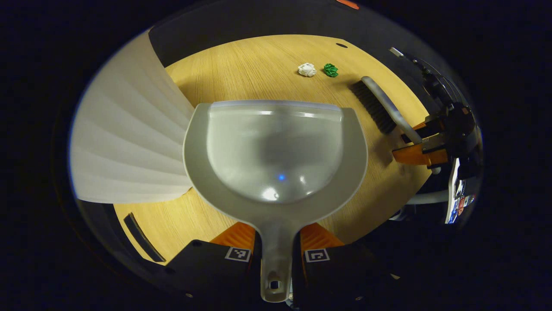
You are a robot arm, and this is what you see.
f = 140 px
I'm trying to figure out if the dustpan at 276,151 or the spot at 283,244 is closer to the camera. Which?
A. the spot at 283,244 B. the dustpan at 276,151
A.
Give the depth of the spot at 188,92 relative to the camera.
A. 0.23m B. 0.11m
A.
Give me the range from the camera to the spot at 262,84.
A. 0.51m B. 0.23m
B.
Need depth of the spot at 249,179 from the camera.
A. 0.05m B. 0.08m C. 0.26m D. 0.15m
D.
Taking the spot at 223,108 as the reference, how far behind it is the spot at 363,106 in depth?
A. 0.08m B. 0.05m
A.
